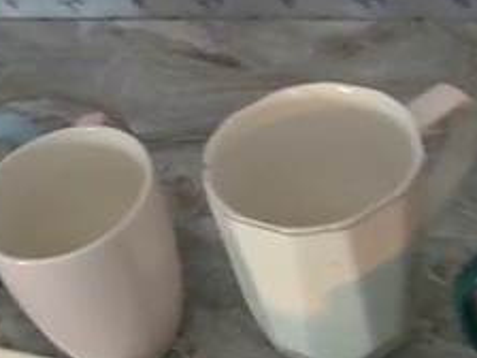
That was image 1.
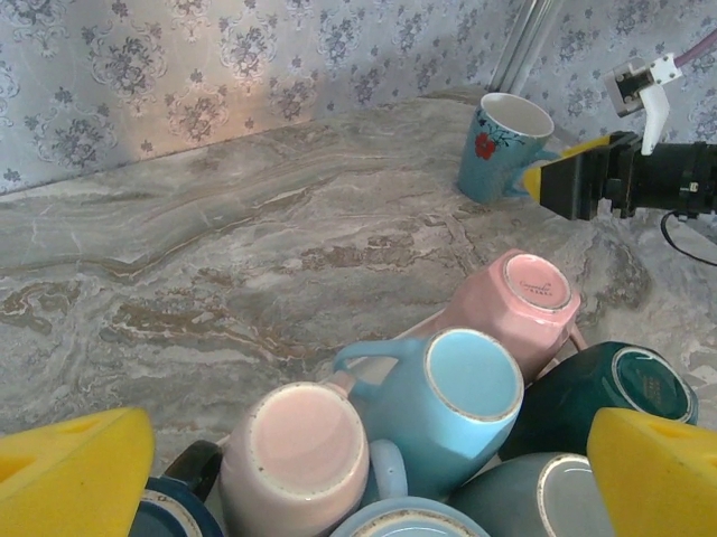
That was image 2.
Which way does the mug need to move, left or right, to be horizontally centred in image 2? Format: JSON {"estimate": "left"}
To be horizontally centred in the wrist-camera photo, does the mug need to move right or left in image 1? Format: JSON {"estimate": "left"}
